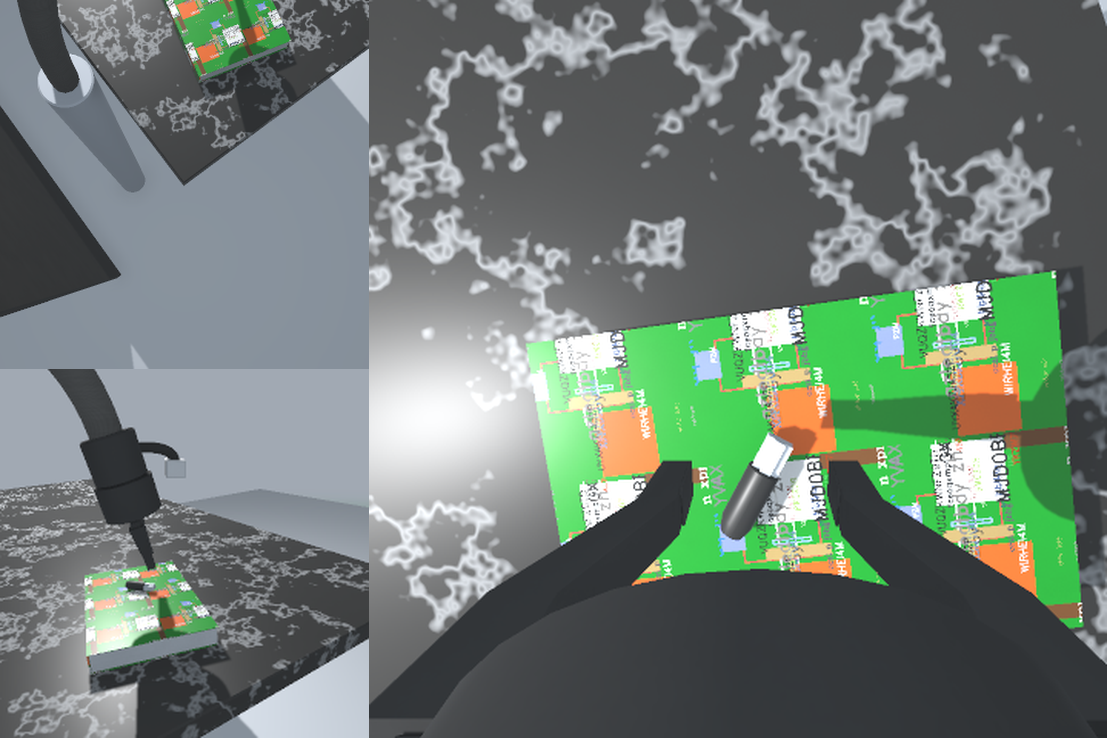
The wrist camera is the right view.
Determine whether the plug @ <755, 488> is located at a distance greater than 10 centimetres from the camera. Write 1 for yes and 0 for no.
1
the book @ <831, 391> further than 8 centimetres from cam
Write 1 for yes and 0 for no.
1
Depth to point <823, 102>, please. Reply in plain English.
Roughly 18.2 centimetres.
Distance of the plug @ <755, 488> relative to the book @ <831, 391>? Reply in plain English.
They're about 5.2 centimetres apart.
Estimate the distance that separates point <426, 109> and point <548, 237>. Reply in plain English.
Estimated: 8.8 centimetres.
